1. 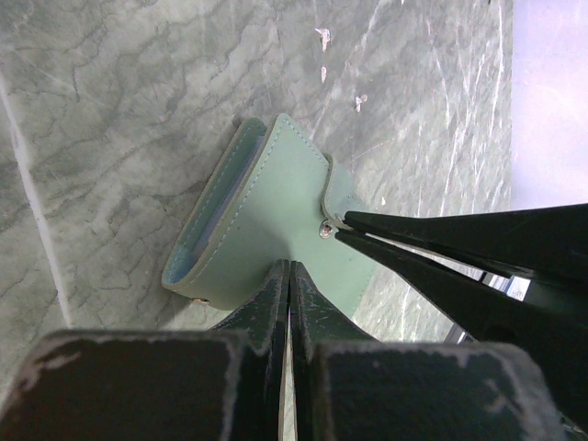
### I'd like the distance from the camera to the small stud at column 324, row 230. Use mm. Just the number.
165

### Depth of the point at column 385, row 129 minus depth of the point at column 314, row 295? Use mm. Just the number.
114

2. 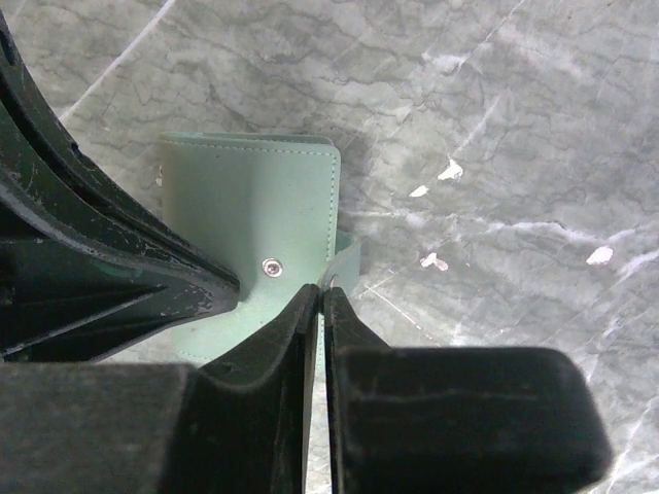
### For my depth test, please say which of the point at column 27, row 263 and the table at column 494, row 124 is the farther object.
table at column 494, row 124

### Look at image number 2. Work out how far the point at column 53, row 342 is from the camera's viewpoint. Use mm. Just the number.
135

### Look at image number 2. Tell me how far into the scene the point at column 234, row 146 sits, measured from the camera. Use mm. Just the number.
158

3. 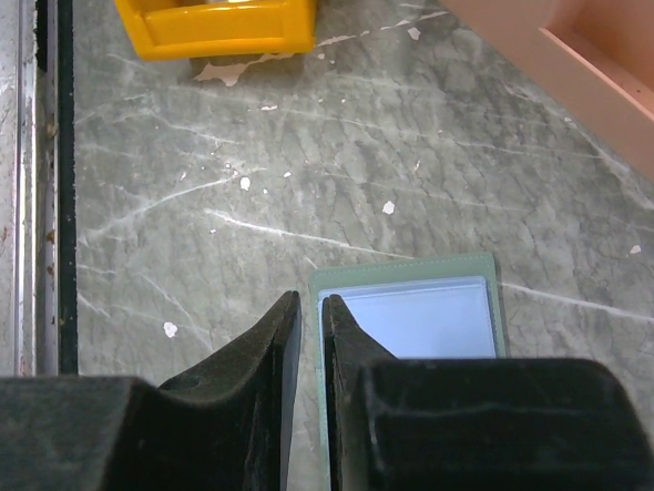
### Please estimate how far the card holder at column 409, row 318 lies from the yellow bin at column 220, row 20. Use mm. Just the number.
202

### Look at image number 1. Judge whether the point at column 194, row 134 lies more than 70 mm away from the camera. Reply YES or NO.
YES.

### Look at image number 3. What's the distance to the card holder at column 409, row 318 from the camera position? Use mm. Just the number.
239

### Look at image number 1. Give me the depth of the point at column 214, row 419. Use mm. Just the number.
30

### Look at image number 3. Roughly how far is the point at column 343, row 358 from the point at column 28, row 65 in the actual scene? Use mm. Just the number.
391

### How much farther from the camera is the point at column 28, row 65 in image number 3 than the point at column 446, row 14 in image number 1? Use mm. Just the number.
98

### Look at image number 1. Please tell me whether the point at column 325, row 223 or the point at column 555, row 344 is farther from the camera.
point at column 325, row 223

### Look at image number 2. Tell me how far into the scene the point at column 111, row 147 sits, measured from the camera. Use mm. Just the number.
184

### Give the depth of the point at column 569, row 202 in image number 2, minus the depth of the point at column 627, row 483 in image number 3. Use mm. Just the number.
145

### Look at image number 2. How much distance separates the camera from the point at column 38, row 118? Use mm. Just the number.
101

